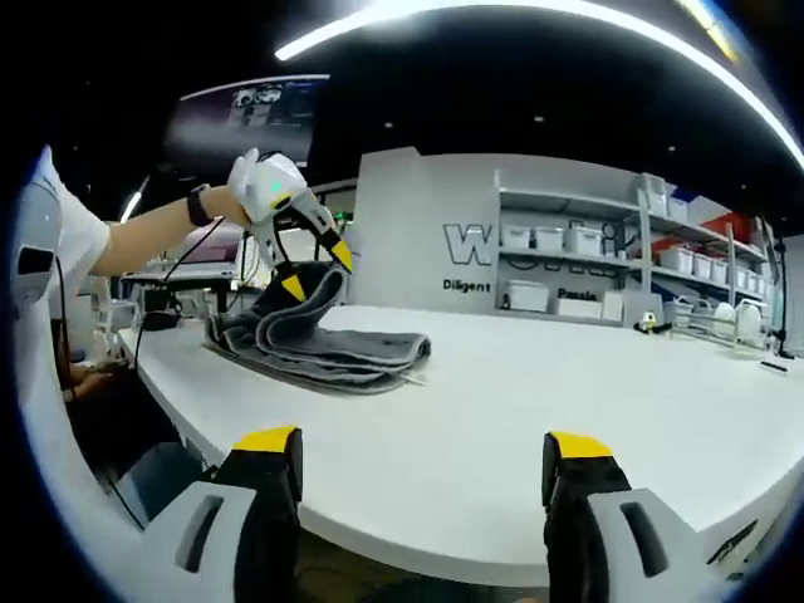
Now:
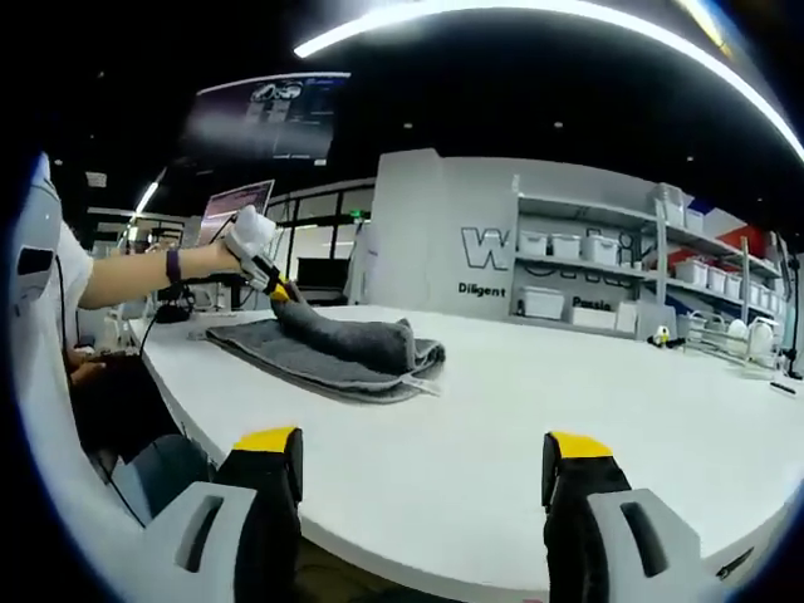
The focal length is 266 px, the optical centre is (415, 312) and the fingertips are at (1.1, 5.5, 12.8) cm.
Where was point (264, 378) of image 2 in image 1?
[255, 378]
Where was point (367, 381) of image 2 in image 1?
[353, 373]
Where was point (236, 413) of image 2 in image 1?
[231, 414]
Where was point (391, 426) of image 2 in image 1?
[384, 418]
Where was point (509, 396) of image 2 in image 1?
[496, 385]
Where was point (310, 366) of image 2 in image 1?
[297, 362]
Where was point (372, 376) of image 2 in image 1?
[359, 369]
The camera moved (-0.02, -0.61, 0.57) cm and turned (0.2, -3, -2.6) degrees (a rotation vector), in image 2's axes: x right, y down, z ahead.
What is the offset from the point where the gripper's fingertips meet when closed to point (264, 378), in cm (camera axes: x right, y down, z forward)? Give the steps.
Same point in image 1: (255, 378)
Lens distortion: too large to triangulate
Estimated depth ~ 25.6 cm
Right of the camera ~ -16.9 cm
Down from the camera ~ 7.4 cm
Offset = (right, down, depth) - fingertips = (-16.9, 7.4, 25.6) - (1.1, 5.5, 12.8) = (-18.0, 1.9, 12.8) cm
Between the fingers? no
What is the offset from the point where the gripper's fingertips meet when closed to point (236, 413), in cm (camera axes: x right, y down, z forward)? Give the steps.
Same point in image 1: (231, 414)
Lens distortion: too large to triangulate
Estimated depth ~ 17.1 cm
Right of the camera ~ -14.7 cm
Down from the camera ~ 8.3 cm
Offset = (right, down, depth) - fingertips = (-14.7, 8.3, 17.1) - (1.1, 5.5, 12.8) = (-15.8, 2.8, 4.3) cm
Between the fingers? no
